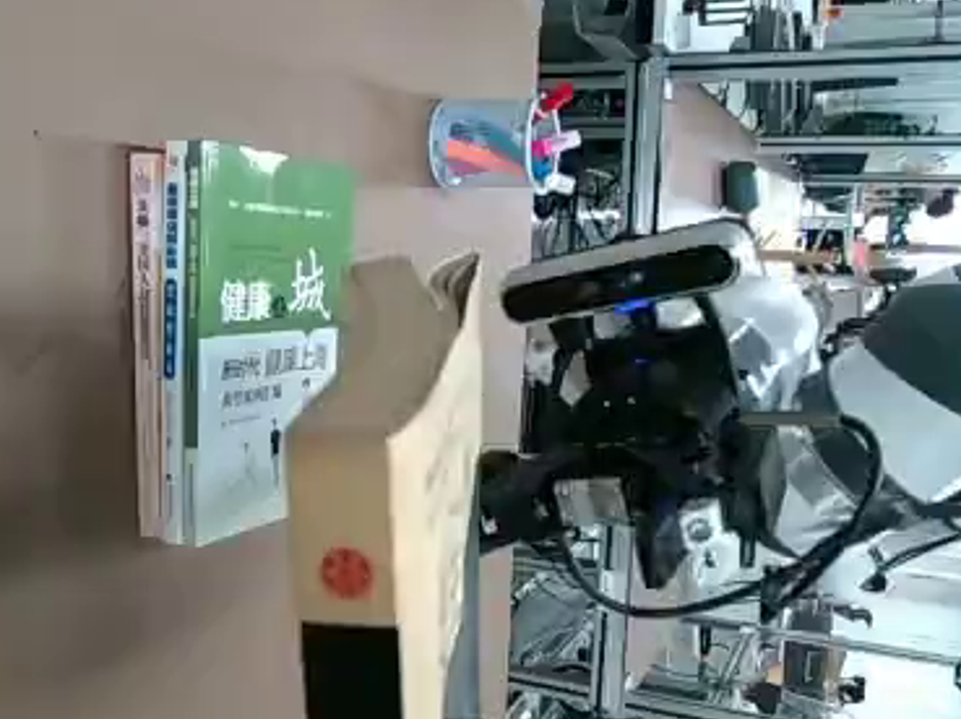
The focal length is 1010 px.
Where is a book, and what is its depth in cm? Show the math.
Position in the image: (253, 222)
Opposite edges: (232, 534), (261, 153)
Size in pixels = sqrt((261 - 232)^2 + (534 - 153)^2) = 382 px
Real size: about 23.7 cm
Depth = focal length * real size / size in pixels = 1010 * 23.7 / 382 = 62.7 cm
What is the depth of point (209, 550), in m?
0.684
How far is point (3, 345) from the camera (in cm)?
50.8
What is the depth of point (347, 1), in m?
0.774
